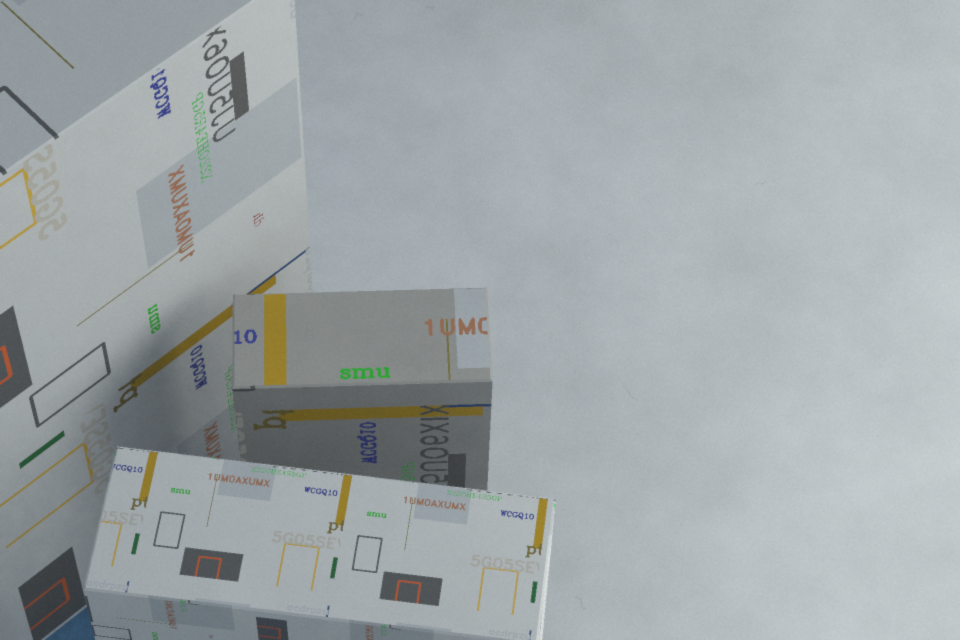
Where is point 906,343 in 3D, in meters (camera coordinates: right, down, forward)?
(0.196, 0.011, 1.168)

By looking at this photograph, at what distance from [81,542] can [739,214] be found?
358mm

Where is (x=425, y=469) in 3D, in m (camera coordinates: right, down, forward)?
(-0.021, 0.059, 1.000)

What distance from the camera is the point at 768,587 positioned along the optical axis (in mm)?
1099

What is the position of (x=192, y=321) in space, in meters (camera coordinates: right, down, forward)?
(-0.112, 0.001, 0.989)

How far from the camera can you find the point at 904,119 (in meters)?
1.238

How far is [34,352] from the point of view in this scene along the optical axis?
91.8cm

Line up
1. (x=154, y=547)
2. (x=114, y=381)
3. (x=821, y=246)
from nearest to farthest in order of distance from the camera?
1. (x=154, y=547)
2. (x=114, y=381)
3. (x=821, y=246)

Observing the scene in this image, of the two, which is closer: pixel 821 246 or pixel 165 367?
pixel 165 367

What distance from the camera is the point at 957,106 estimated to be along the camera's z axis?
1.243m

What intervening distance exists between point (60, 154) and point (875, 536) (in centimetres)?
43.7

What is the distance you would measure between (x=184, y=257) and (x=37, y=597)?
18.1cm

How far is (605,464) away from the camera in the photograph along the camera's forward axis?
1.130 meters

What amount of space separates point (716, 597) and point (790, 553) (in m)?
0.040

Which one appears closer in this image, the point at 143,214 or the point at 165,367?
the point at 143,214

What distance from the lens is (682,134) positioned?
4.036 ft

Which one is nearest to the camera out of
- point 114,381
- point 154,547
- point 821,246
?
point 154,547

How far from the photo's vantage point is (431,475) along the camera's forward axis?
1.004 metres

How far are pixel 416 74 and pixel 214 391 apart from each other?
0.266 meters

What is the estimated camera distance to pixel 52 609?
1.064 meters

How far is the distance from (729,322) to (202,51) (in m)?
0.380

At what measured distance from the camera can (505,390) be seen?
1150mm

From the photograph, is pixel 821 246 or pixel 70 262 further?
pixel 821 246
